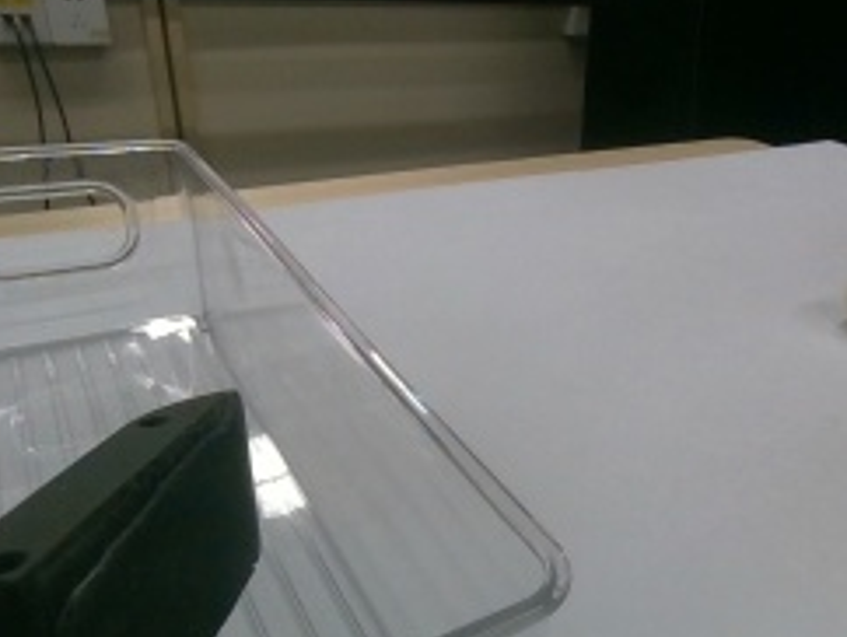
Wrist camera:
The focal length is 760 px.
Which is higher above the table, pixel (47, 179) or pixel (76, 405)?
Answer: pixel (47, 179)
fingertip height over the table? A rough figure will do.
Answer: approximately 9 centimetres
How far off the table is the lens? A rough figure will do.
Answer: approximately 16 centimetres
